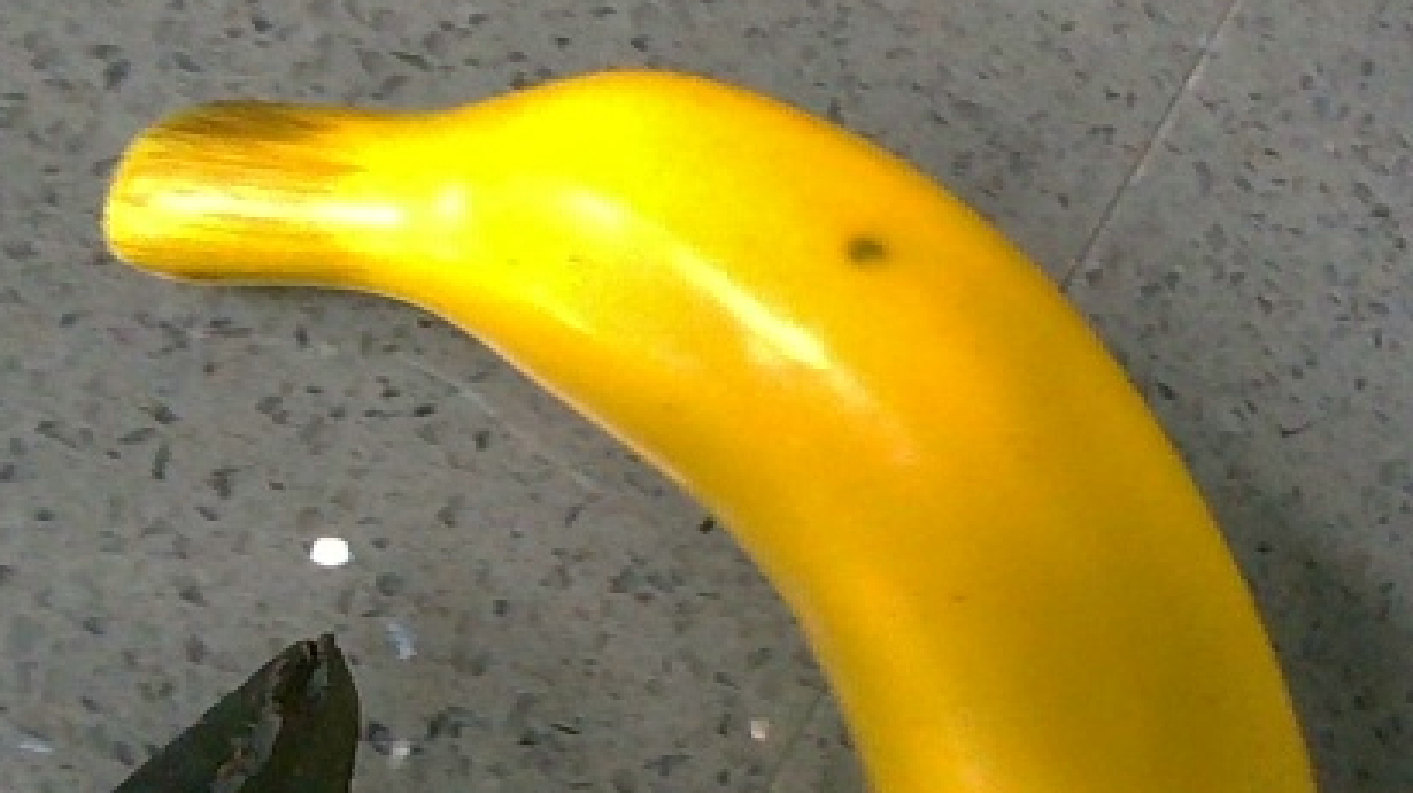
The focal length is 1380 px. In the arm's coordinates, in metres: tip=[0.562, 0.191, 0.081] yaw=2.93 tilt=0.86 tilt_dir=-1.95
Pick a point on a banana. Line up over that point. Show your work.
Banana: pixel (1028, 549)
Spot straight below the gripper: (821, 681)
Gap right in the picture ≈ 0.015 m
Gap up in the picture ≈ 0.009 m
Picture right, in the arm's axes = (cos(yaw), sin(yaw)) = (cos(2.93), sin(2.93)) = (-0.978, 0.210)
Picture up, in the arm's axes = (-sin(yaw), cos(yaw)) = (-0.210, -0.978)
Move = gap right * picture right + gap up * picture up = 0.015 * (-0.978, 0.210) + 0.009 * (-0.210, -0.978) = (-0.017, -0.006) m
Goal = tip + move = (0.562, 0.191) + (-0.017, -0.006) = (0.545, 0.185) m
Distance to move = sqrt((-0.017)^2 + (-0.006)^2) = 0.018 m
Lined up already (within 0.02 m)? 0.018 < 0.02, so yes
